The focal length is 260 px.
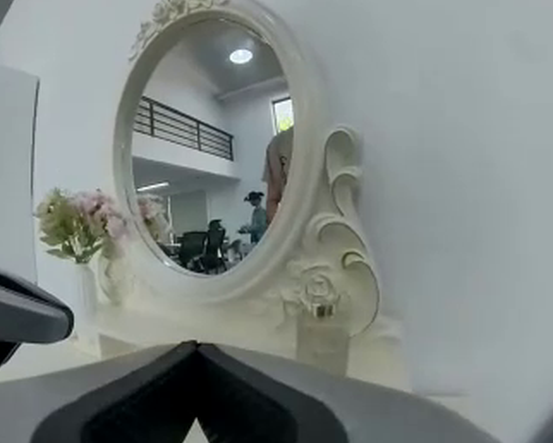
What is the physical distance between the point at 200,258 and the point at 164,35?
52.9 centimetres

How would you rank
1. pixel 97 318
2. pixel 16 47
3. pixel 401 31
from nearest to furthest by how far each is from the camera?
pixel 401 31, pixel 97 318, pixel 16 47

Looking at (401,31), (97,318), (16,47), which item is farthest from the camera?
(16,47)

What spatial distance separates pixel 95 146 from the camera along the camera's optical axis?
0.648 metres

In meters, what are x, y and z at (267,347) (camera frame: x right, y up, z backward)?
(-0.008, -0.214, -0.424)

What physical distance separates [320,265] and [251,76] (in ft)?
1.188

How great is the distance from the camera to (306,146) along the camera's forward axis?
389 mm

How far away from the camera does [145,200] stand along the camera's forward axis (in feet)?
1.948

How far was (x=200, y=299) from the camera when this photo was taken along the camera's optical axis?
47.4 centimetres

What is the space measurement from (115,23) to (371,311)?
103.4 cm

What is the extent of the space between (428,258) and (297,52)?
373 millimetres

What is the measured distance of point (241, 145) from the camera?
19.20 inches

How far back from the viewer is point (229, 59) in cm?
48.2

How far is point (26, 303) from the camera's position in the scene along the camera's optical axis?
108mm

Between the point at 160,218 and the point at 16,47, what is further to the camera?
the point at 16,47

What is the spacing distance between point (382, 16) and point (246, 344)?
24.27 inches

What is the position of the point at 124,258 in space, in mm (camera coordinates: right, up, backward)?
(-356, -91, -541)

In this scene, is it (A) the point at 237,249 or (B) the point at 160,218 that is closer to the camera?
(A) the point at 237,249

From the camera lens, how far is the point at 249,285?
42.9cm

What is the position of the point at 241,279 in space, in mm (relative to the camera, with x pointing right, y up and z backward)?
(-57, -97, -432)

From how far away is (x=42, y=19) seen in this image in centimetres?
91.2

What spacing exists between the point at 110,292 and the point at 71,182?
457 millimetres

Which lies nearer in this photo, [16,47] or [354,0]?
[354,0]
